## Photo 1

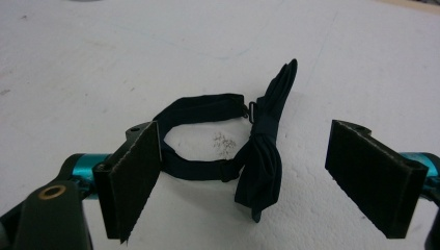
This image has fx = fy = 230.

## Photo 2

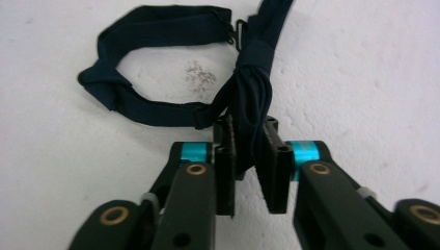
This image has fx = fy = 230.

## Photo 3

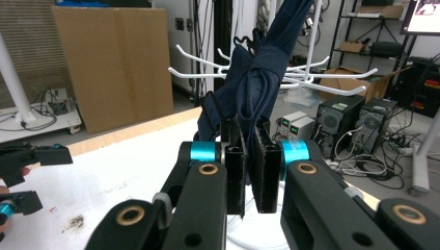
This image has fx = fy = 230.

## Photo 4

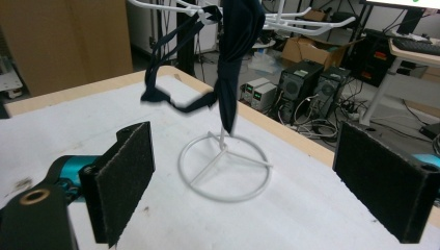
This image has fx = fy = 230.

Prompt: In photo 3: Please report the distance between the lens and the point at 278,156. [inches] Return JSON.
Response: {"result_in": 3.2}

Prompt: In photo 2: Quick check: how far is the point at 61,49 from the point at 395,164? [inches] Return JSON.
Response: {"result_in": 8.2}

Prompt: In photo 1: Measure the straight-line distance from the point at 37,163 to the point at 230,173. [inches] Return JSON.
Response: {"result_in": 6.1}

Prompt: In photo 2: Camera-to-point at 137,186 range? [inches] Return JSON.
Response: {"result_in": 4.5}

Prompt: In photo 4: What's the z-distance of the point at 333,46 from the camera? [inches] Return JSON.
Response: {"result_in": 97.6}

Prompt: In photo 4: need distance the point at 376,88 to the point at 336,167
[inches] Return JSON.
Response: {"result_in": 115.4}

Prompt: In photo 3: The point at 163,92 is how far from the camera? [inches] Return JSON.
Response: {"result_in": 79.2}

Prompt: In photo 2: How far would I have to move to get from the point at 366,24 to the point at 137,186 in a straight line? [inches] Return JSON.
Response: {"result_in": 7.3}

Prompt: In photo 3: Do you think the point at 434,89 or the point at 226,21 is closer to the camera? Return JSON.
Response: {"result": "point at 226,21"}

